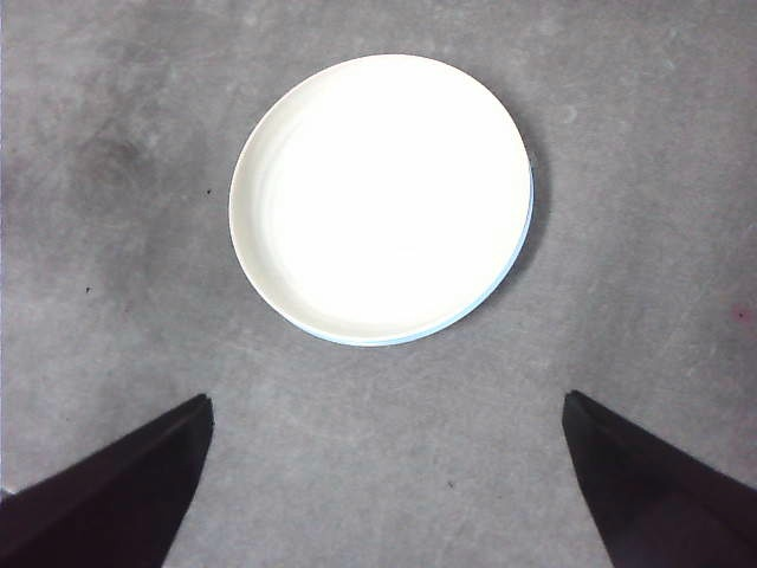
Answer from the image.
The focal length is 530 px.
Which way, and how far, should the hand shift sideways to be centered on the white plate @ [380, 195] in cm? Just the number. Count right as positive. -0.6
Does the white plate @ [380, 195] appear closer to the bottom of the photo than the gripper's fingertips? no
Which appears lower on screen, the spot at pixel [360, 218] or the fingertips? the fingertips
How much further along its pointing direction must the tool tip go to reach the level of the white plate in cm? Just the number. 27.2
